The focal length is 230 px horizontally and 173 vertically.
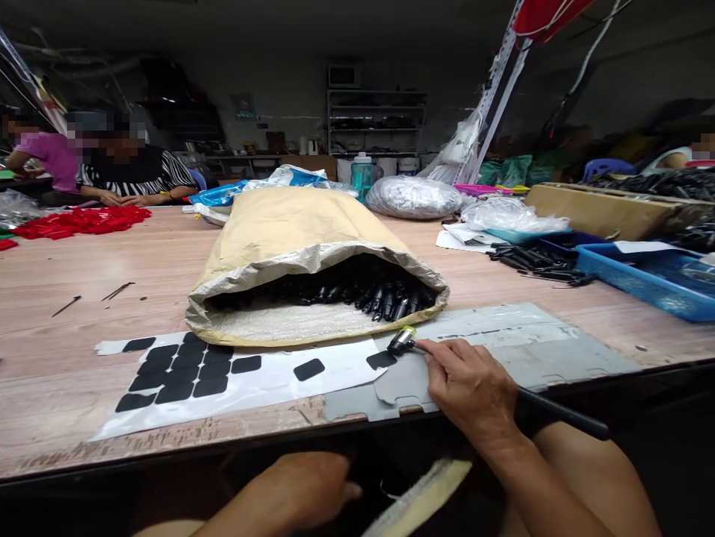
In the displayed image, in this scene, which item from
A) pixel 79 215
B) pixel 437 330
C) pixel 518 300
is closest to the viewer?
pixel 437 330

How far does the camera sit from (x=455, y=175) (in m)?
1.357

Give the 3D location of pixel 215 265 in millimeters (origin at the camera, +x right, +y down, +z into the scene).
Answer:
(-273, -8, 422)

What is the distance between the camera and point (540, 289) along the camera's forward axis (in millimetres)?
538

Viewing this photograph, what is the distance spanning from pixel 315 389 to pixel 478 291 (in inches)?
16.10

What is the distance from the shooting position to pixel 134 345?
33.9 centimetres

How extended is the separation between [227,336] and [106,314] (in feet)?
0.954

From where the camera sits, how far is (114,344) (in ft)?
1.101

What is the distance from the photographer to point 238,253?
0.440m

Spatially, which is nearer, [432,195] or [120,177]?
[432,195]

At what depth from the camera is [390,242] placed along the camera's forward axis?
531 mm

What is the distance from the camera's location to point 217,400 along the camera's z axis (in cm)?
27.2

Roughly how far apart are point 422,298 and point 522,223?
1.672 feet

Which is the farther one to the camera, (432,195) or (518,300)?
(432,195)

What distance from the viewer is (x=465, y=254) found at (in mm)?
690

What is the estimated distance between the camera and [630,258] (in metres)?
0.606

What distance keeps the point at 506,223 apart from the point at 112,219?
136.8cm

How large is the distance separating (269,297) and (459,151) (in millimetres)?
1297

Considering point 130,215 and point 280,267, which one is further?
point 130,215

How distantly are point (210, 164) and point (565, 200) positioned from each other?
14.473 ft

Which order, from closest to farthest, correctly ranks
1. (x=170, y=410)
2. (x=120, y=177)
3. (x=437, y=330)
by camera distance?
(x=170, y=410) < (x=437, y=330) < (x=120, y=177)

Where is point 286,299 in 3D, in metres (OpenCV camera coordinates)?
(-0.140, 0.082, 0.444)

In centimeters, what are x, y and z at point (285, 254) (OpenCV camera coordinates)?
(-13.1, -3.3, 40.8)
